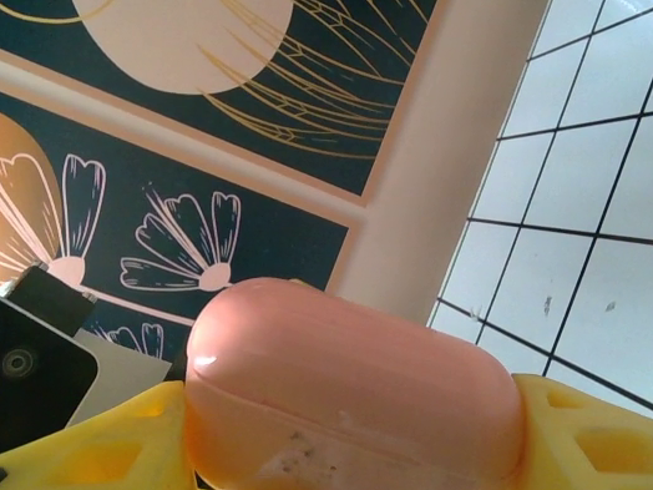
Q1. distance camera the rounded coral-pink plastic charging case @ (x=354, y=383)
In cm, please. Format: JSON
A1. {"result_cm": 7.7}

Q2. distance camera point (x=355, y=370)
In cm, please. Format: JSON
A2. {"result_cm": 7.7}

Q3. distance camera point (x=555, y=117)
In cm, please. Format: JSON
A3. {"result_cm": 47.8}

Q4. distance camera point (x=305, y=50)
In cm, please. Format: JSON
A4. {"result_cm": 59.5}

